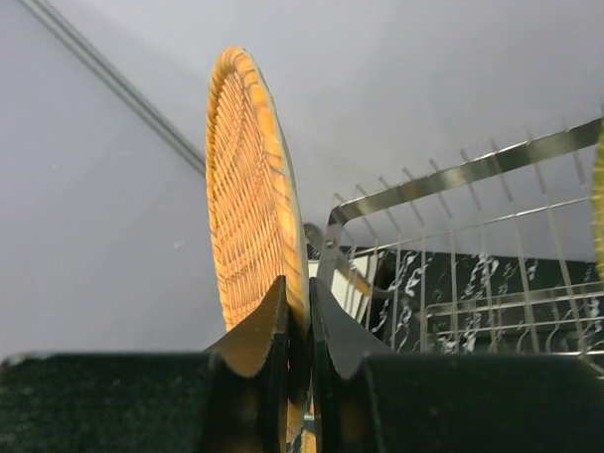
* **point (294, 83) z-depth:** 60 cm.
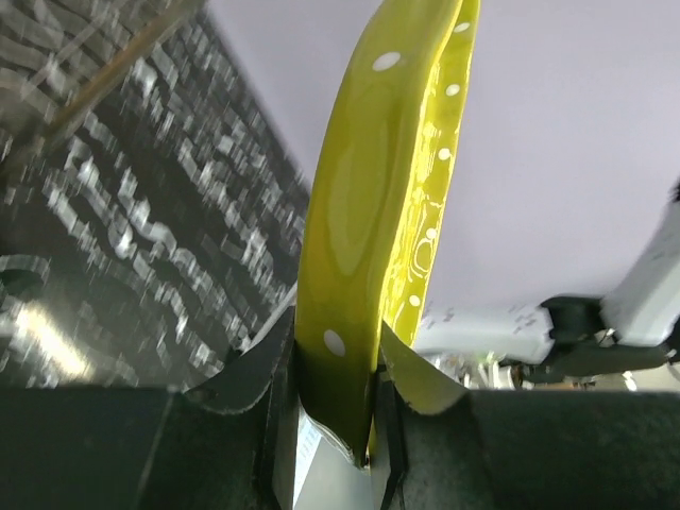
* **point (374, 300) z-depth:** 9 cm.
